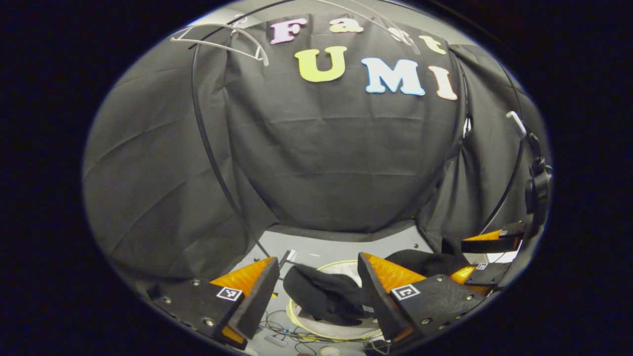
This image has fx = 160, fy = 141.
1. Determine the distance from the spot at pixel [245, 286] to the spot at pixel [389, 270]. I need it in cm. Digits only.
10.5
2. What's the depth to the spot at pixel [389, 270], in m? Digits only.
0.095
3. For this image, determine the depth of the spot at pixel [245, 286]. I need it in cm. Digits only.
7.4
